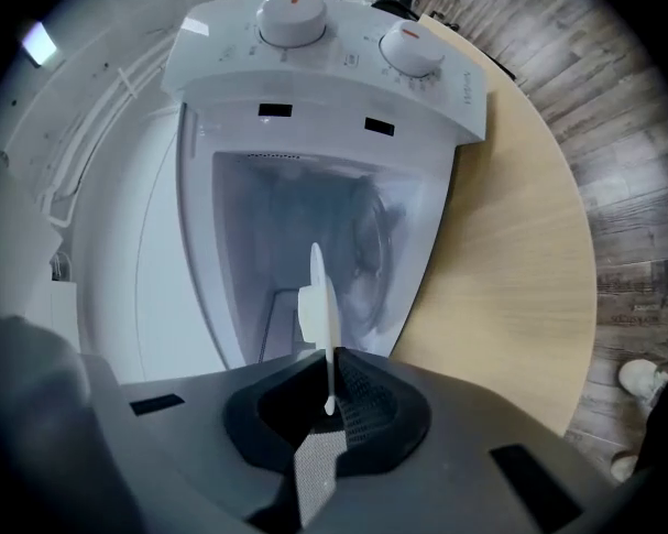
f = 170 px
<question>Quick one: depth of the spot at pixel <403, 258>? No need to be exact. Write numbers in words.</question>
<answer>seventeen centimetres</answer>
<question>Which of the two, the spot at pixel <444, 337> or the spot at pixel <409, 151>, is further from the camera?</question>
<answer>the spot at pixel <444, 337></answer>
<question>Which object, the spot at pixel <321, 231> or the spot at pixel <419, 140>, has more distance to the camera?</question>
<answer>the spot at pixel <321, 231></answer>
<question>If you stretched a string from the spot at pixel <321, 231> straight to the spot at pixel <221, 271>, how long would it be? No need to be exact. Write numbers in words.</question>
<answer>twenty-five centimetres</answer>
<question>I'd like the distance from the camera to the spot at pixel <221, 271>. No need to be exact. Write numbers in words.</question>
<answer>thirteen centimetres</answer>
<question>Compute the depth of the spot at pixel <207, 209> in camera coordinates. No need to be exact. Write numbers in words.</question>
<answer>eleven centimetres</answer>
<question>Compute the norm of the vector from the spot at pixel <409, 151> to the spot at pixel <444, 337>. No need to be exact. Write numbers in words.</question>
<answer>nineteen centimetres</answer>
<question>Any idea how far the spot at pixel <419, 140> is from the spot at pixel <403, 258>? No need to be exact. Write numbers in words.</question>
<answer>eleven centimetres</answer>
